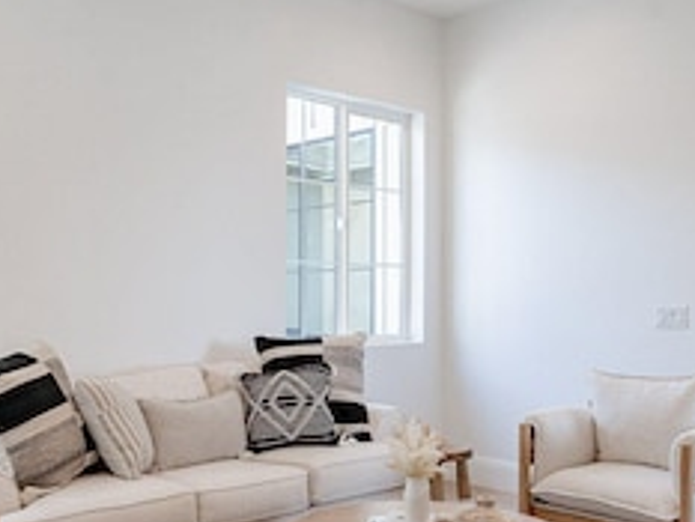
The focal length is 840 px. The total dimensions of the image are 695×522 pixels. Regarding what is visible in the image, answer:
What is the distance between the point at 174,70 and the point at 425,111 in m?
2.00

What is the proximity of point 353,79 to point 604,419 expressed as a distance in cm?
251

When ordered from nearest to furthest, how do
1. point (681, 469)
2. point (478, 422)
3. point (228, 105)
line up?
point (681, 469), point (228, 105), point (478, 422)

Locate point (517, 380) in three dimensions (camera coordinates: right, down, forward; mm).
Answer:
(1044, 756, 5336)

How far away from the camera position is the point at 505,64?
548 centimetres

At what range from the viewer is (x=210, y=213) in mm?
4375

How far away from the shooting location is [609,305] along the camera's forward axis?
4.94m

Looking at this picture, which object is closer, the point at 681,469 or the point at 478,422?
the point at 681,469

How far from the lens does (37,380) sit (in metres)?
3.07

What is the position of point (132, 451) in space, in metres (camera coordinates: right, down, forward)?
(-0.85, 0.75, 3.21)

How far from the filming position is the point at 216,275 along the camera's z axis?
438cm

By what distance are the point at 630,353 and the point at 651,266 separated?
498mm

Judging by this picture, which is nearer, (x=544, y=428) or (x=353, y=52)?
(x=544, y=428)

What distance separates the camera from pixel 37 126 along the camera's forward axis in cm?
367

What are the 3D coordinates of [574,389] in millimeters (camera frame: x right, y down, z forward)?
(1330, 773, 5098)

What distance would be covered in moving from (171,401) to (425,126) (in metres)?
2.91

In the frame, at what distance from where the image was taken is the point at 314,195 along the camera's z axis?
5149 mm

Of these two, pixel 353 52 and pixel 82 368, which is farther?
pixel 353 52

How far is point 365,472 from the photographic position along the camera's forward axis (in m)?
3.64

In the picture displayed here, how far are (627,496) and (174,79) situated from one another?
2.84 metres

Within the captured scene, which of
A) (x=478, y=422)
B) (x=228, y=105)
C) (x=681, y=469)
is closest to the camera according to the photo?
(x=681, y=469)

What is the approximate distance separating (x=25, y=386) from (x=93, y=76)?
1.59m

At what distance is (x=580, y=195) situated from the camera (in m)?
5.10
